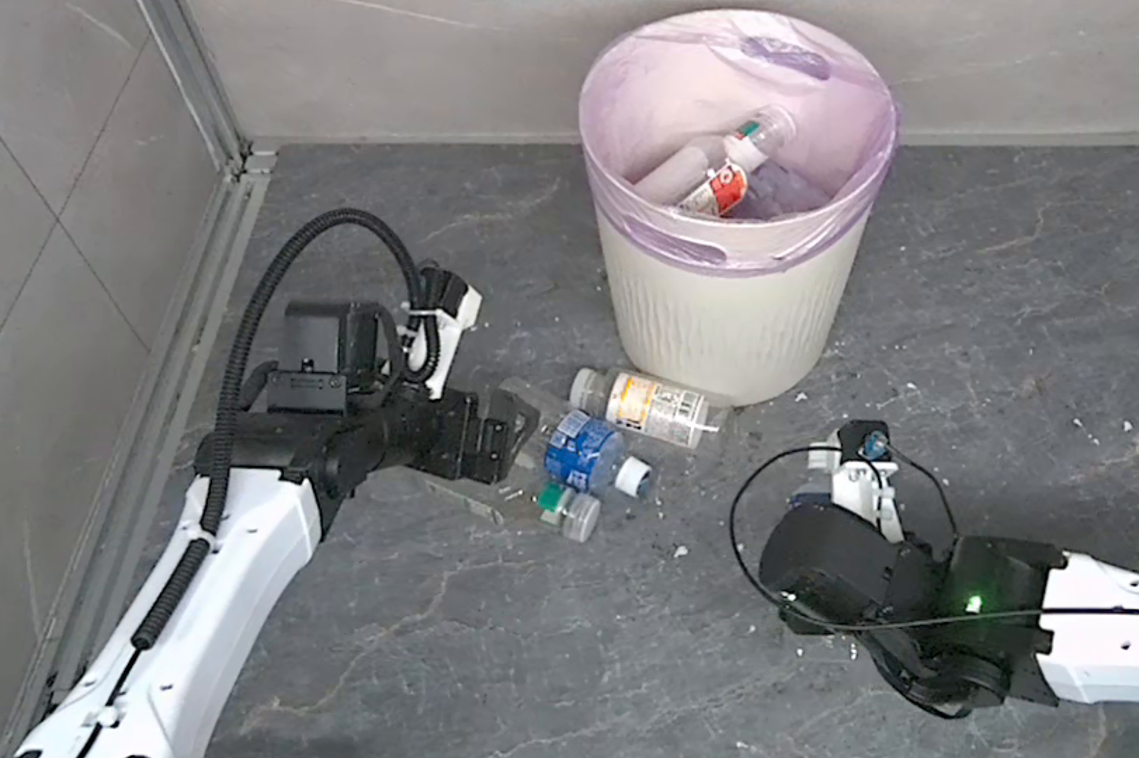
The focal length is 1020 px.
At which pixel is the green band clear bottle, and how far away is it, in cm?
(579, 515), 88.6 cm
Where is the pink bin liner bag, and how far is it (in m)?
(712, 138), 0.979 m
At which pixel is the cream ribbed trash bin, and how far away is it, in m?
(768, 337), 0.900 m
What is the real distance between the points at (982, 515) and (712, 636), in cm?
27.1
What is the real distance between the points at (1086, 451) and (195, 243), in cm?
100.1
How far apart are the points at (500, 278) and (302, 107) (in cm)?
34.7
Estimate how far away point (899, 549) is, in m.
0.604
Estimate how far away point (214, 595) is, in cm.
49.4
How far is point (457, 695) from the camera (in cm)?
83.7
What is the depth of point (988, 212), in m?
1.172
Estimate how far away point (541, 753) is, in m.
0.808
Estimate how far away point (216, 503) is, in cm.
54.4
